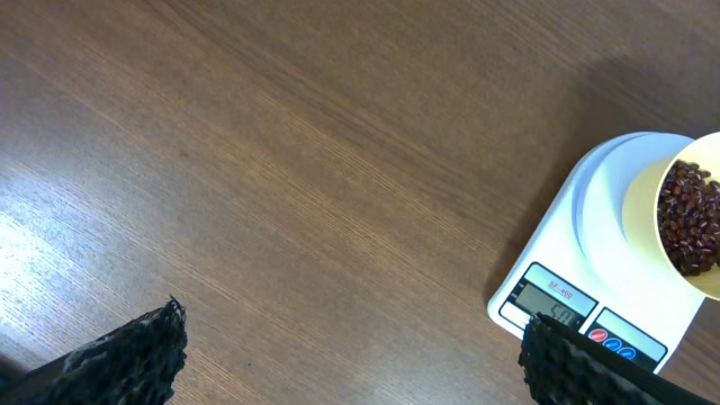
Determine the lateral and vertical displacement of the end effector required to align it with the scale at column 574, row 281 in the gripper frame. 0.181 m right / 0.122 m down.
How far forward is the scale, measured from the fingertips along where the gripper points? Approx. 0.176 m.
